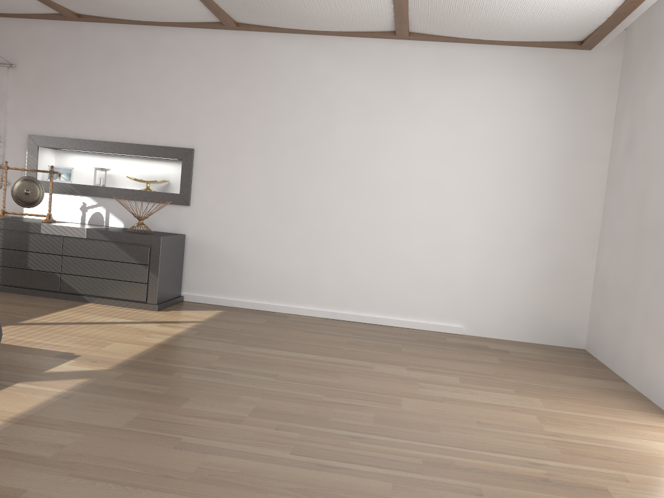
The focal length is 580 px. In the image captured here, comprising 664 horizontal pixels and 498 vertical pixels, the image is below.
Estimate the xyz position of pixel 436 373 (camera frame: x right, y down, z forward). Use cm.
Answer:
(66, 78, 360)

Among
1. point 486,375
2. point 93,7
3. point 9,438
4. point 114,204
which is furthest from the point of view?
point 114,204

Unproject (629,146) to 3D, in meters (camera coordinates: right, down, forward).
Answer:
(2.19, -0.75, 4.24)

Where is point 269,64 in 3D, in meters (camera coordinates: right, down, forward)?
(-0.54, -1.60, 4.99)

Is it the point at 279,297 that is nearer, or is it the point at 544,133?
the point at 544,133

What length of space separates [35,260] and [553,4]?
4.33 meters

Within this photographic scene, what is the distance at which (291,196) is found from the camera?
198 inches

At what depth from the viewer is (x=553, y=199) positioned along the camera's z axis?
4731 mm

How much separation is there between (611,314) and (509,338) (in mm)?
867

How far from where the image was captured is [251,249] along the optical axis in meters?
5.11

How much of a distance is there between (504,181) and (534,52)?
1072 millimetres

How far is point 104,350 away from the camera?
341cm

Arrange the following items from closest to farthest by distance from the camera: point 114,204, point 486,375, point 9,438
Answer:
point 9,438 < point 486,375 < point 114,204

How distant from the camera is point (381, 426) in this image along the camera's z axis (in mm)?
2614

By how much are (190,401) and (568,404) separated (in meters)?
2.05

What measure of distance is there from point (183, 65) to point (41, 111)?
142cm

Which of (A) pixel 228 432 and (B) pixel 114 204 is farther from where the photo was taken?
(B) pixel 114 204

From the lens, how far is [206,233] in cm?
515

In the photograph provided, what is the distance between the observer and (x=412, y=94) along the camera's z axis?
4.83 m

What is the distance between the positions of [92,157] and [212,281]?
1732 mm

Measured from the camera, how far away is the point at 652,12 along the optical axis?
13.3 ft

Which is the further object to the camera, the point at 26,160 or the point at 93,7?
the point at 26,160

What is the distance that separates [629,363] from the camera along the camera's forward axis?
382 cm
